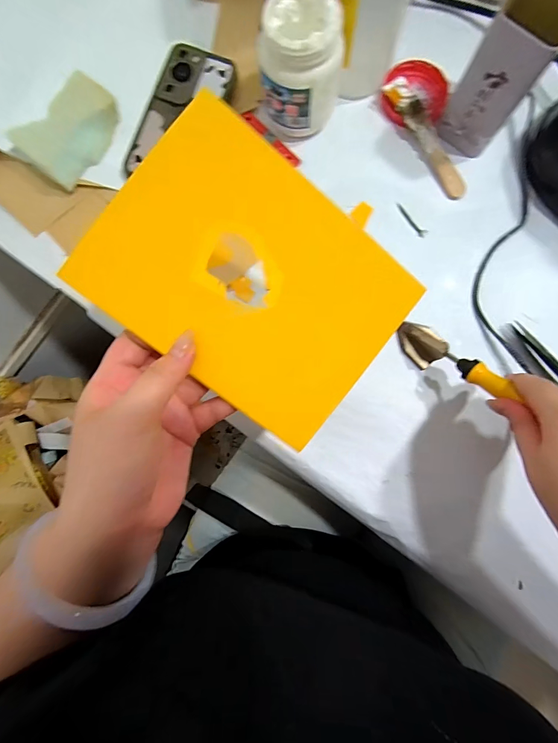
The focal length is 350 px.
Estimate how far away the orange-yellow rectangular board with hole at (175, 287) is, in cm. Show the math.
Endpoints: (128, 178), (369, 366)
Actual size ≈ 20.1 cm
Size in pixels = sqrt((369 - 128)^2 + (366 - 178)^2) = 306 px
Depth = focal length * actual size / size in pixels = 350 * 20.1 / 306 = 23.0 cm
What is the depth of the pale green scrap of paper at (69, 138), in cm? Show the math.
Endpoints: (107, 90), (32, 166)
Actual size ≈ 11.0 cm
Size in pixels = sqrt((107 - 32)^2 + (166 - 90)^2) = 107 px
Depth = focal length * actual size / size in pixels = 350 * 11.0 / 107 = 36.0 cm
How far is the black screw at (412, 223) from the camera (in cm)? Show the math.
Endpoints: (395, 204), (426, 234)
Actual size ≈ 4.5 cm
Size in pixels = sqrt((426 - 395)^2 + (234 - 204)^2) = 43 px
Depth = focal length * actual size / size in pixels = 350 * 4.5 / 43 = 36.6 cm
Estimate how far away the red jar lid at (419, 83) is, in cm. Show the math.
Endpoints: (379, 94), (448, 94)
Actual size ≈ 7.4 cm
Size in pixels = 448 - 379 = 69 px
Depth = focal length * actual size / size in pixels = 350 * 7.4 / 69 = 37.5 cm
